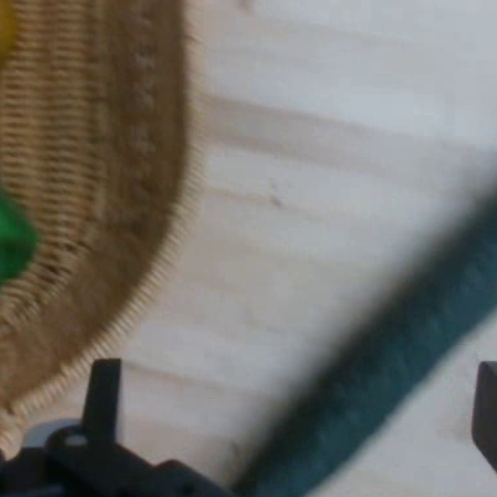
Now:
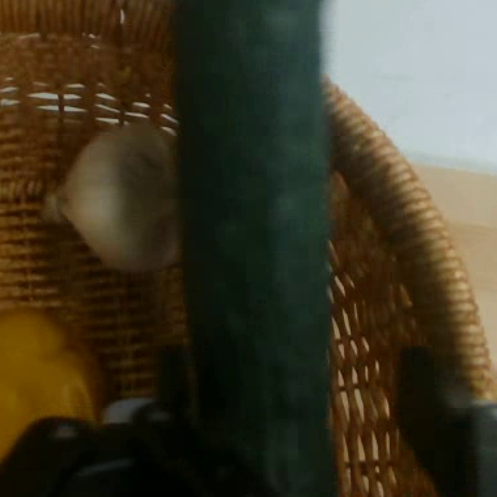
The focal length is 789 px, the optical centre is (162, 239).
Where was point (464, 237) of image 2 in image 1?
out of view
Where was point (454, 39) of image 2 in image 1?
out of view
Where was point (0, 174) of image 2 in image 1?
out of view
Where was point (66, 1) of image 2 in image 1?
out of view
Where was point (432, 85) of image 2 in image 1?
out of view
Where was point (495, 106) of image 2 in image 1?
out of view
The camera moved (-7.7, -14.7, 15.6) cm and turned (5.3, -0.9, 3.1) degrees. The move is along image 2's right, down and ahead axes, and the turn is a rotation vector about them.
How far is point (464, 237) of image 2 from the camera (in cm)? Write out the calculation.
In image 1: out of view, so can't triangulate
Depth by eye ≈ 27.4 cm
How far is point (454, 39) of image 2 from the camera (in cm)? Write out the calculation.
In image 1: out of view, so can't triangulate
Depth by eye ≈ 29.7 cm
